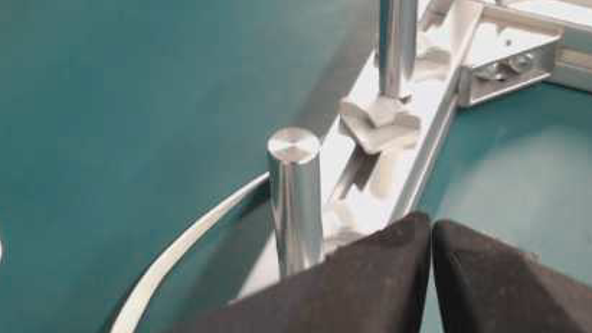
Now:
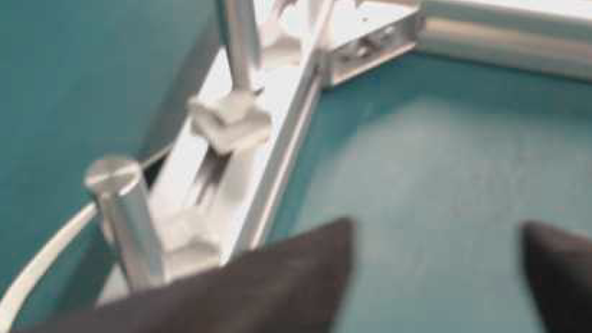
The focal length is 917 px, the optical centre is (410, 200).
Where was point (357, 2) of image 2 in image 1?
[499, 27]
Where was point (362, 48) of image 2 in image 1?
[499, 72]
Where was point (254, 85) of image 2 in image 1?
[402, 92]
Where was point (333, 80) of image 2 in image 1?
[470, 99]
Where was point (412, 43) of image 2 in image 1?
[547, 73]
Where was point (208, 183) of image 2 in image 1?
[352, 182]
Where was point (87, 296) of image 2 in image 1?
[227, 285]
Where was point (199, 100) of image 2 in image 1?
[350, 100]
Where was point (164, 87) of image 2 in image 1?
[303, 94]
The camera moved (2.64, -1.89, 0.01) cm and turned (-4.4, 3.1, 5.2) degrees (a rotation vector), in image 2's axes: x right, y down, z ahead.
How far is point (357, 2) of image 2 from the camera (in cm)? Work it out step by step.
In image 1: (499, 27)
Lens distortion: small
With the camera's turn undone = (499, 27) rotated by (4.4, -3.1, -5.2) degrees = (431, -52)
Parallax in x = 431 - 357 = 74 px
Pixels from centre = 431 - 410 = 21 px
Depth = (focal length * move right - pixels from centre * move ahead) / parallax = (917 * 2.64 - 21 * 0.01) / 74 = (2420.88 - 0.21) / 74 = 2420.67 / 74 = 32.7 cm
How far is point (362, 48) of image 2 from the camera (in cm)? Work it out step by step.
In image 1: (499, 72)
Lens distortion: small
With the camera's turn undone = (499, 72) rotated by (4.4, -3.1, -5.2) degrees = (435, -5)
Parallax in x = 435 - 362 = 73 px
Pixels from centre = 435 - 410 = 25 px
Depth = (focal length * move right - pixels from centre * move ahead) / parallax = (917 * 2.64 - 25 * 0.01) / 73 = (2420.88 - 0.25) / 73 = 2420.63 / 73 = 33.2 cm
